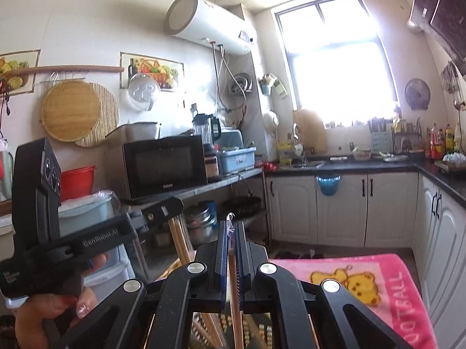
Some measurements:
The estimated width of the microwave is 24.7 centimetres.
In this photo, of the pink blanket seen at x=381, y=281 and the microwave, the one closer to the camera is the pink blanket.
